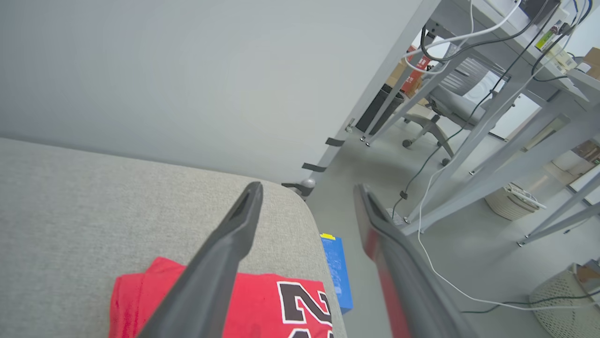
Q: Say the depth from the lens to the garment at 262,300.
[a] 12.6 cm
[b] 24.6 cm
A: [b] 24.6 cm
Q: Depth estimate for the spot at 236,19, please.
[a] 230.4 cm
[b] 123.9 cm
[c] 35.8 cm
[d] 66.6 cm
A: [c] 35.8 cm
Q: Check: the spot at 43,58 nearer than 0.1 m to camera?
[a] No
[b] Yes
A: [a] No
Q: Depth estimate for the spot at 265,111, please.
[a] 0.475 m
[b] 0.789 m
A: [a] 0.475 m
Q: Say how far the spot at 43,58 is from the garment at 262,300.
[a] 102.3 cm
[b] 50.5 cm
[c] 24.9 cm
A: [b] 50.5 cm
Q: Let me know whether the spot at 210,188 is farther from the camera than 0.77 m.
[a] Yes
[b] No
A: [b] No
